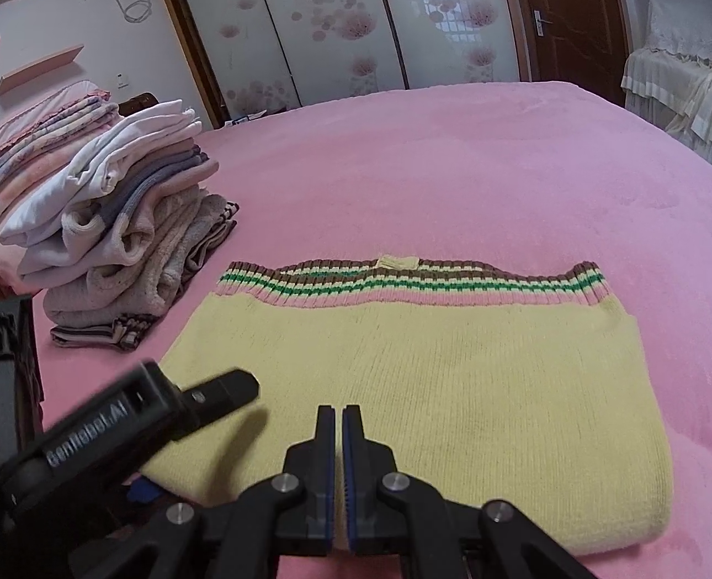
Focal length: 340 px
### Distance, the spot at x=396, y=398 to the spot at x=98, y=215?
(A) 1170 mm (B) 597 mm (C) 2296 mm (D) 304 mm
D

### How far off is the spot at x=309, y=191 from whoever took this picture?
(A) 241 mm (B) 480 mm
B

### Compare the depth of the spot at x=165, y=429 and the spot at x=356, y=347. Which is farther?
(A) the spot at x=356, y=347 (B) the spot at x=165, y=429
A

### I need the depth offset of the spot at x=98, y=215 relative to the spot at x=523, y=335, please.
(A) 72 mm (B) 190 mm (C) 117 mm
A

